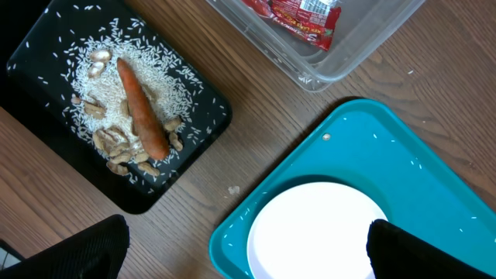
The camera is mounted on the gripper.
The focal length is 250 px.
How far must the arm move sideways so the gripper is aligned with the matte black tray located at 28,94?
A. right 28.6 centimetres B. left 28.6 centimetres
B

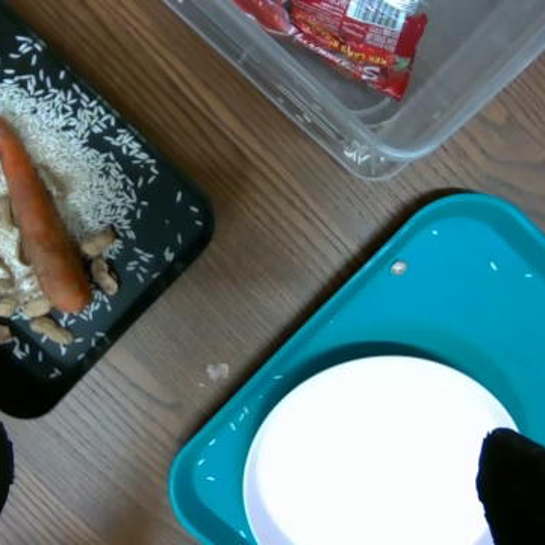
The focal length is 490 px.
How far must the arm move sideways so the gripper is aligned with the carrot stick located at 49,242?
A. left 12.1 centimetres B. right 12.1 centimetres
A

